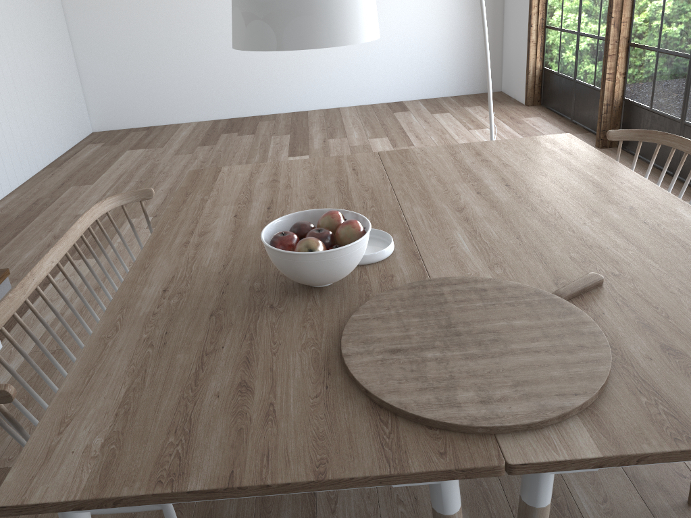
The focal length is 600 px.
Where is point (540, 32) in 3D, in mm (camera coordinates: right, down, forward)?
(2070, -2410, 6364)

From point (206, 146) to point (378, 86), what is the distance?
242 cm

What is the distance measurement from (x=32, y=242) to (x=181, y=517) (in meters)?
2.99

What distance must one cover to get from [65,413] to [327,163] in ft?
5.90

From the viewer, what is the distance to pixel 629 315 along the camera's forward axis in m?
1.49

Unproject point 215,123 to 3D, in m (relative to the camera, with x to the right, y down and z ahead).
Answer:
(-1.62, -1.69, 7.30)

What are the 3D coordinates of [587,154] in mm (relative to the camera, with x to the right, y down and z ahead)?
(1045, -454, 2624)

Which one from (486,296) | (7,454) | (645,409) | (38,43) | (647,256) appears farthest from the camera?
(38,43)

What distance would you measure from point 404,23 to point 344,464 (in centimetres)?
686

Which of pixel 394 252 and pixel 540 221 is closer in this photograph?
pixel 394 252

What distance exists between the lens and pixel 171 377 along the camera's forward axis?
1384 mm

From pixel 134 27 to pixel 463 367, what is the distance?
6962mm

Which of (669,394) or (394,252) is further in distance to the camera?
(394,252)

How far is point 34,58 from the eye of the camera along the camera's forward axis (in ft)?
19.7

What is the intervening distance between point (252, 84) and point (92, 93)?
202 centimetres

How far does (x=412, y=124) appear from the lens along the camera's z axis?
6.40 metres

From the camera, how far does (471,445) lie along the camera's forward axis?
114 centimetres

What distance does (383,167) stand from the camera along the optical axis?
269 centimetres

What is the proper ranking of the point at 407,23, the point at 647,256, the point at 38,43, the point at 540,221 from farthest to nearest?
the point at 407,23 > the point at 38,43 > the point at 540,221 > the point at 647,256

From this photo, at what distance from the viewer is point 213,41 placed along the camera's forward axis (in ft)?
23.2

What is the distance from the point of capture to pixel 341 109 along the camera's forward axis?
742 cm

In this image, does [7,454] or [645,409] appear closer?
[645,409]

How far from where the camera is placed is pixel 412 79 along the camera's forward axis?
7.43 m
